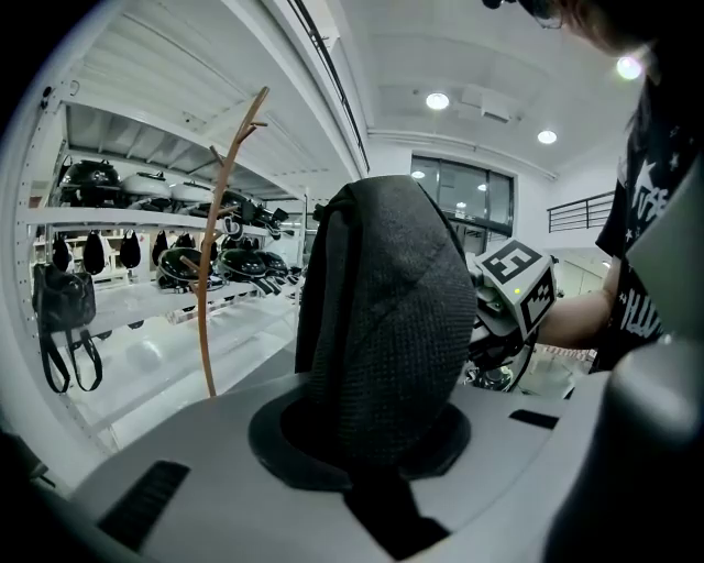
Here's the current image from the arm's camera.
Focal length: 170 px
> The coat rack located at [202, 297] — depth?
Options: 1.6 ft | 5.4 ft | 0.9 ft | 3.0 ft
1.6 ft
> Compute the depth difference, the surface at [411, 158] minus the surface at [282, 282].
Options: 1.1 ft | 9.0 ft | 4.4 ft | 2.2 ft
9.0 ft
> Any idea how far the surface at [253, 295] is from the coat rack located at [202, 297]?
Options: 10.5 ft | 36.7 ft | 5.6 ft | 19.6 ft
5.6 ft
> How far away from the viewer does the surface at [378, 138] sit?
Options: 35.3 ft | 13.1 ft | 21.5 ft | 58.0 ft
13.1 ft
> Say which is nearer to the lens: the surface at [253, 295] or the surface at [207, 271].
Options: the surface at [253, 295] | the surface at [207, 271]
the surface at [207, 271]
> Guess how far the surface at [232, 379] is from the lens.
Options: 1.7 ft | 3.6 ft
3.6 ft
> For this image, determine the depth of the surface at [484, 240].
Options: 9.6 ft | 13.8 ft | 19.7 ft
13.8 ft
